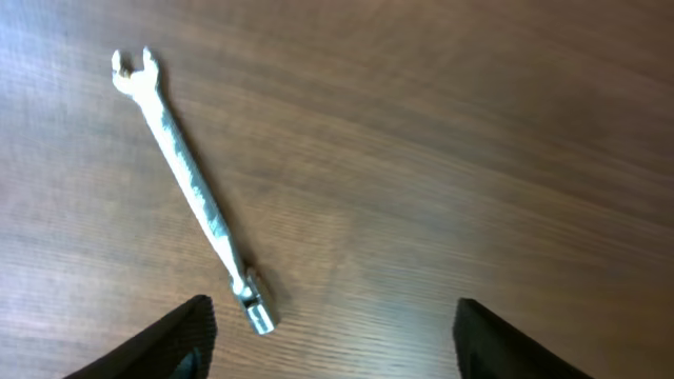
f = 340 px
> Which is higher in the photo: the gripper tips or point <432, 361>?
the gripper tips
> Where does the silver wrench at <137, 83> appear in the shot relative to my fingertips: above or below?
above
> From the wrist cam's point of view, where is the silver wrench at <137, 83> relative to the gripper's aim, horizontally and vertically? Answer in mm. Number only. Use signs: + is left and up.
(92, 50)
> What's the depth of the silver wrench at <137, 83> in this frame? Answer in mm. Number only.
158
